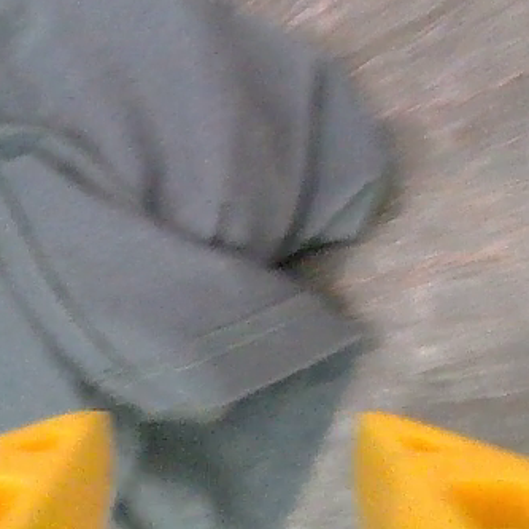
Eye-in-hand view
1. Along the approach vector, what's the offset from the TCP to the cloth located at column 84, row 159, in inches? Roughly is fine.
4
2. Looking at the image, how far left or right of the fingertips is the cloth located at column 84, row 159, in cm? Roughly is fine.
left: 5
